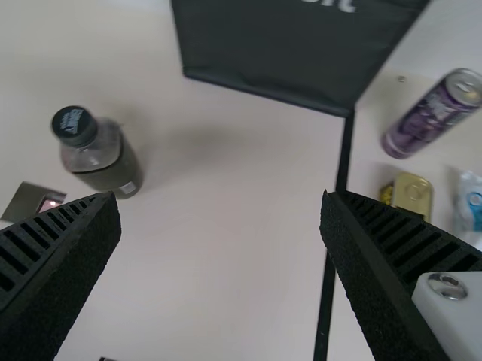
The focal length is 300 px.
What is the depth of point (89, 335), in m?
0.362
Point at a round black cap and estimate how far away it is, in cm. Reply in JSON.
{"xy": [74, 125], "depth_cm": 27.9}
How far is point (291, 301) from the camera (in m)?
0.392
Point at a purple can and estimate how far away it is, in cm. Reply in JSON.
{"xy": [454, 99], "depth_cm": 34.7}
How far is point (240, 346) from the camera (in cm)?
36.9
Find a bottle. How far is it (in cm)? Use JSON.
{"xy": [98, 154], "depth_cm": 30.8}
